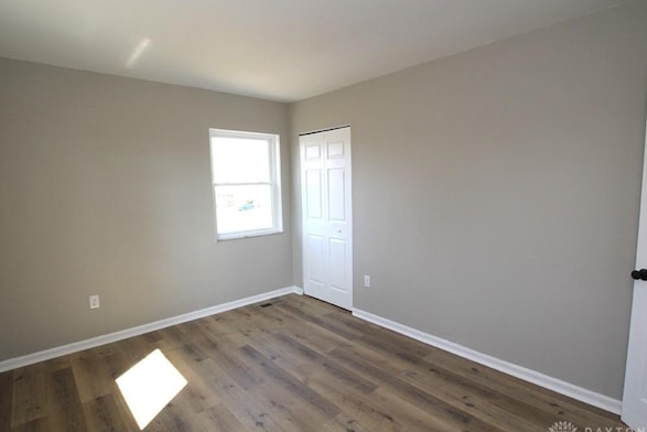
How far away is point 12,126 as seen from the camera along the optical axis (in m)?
2.59

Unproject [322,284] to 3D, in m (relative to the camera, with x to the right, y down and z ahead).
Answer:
(-0.02, 0.85, 4.19)

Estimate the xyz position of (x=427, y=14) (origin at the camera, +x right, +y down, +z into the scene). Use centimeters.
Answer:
(63, -123, 208)

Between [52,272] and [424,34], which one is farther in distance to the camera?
[52,272]

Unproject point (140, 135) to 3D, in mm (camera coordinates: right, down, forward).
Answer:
(-1753, -775, 3196)

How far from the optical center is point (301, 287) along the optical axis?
4488 mm

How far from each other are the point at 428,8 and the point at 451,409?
8.13 feet

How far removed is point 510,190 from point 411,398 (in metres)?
1.63

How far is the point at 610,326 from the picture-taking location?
2.15 m

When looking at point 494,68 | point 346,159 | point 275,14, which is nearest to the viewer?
point 275,14

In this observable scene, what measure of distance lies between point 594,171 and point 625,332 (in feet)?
3.26

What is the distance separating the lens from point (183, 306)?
3.60 meters

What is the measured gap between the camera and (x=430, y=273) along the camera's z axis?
3.05 m

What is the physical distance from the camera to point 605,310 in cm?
216

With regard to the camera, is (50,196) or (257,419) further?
(50,196)

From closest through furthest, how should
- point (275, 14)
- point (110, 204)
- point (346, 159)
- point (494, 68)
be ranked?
point (275, 14) < point (494, 68) < point (110, 204) < point (346, 159)

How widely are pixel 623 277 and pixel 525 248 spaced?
544mm

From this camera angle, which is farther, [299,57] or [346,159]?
[346,159]

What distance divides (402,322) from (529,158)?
1.83 meters

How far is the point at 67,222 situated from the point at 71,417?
5.09 ft

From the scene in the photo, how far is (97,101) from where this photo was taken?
9.69ft

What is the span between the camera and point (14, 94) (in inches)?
102

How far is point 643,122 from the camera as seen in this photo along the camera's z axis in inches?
76.9
